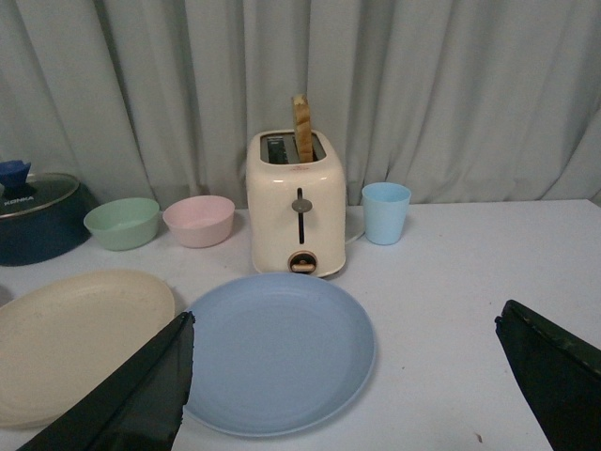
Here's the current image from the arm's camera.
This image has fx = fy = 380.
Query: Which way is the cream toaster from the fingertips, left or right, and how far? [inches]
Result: left 0.5 inches
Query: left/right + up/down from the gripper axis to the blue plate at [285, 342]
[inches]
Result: left 1.1 inches / down 10.2 inches
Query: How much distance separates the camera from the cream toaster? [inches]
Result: 17.9 inches
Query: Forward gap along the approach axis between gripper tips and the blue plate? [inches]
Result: 9.2 inches
